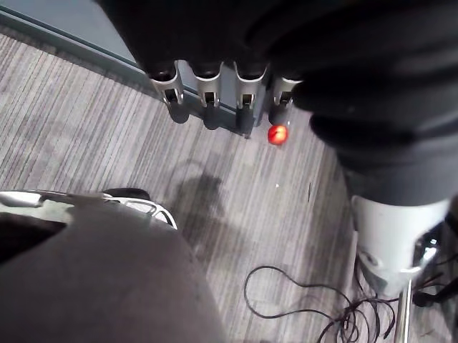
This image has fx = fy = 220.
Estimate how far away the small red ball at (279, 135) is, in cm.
66.0
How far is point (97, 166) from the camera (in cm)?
54.8
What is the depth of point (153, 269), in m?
0.124
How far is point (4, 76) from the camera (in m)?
0.507
